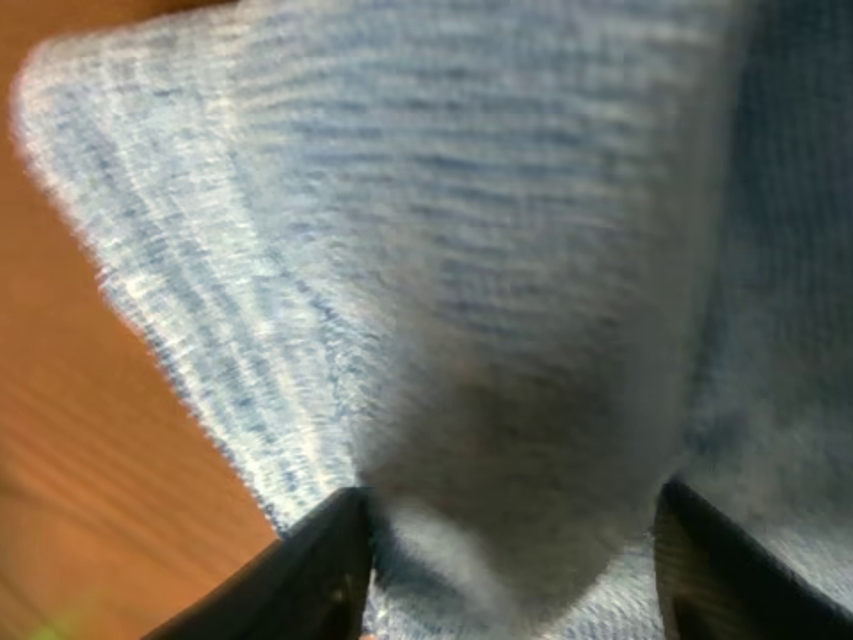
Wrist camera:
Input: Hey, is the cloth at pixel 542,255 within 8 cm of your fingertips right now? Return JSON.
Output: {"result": true}
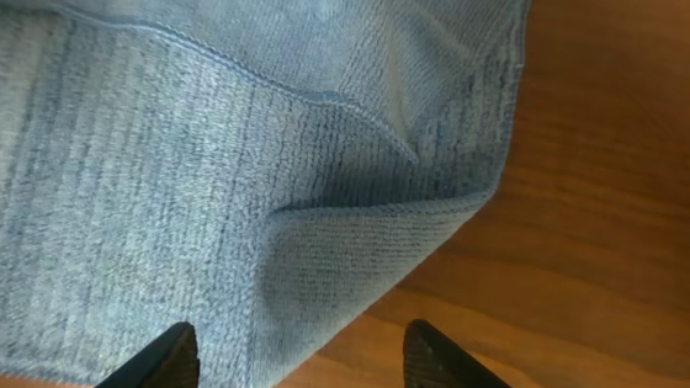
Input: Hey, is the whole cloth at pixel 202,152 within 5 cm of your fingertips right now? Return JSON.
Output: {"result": false}
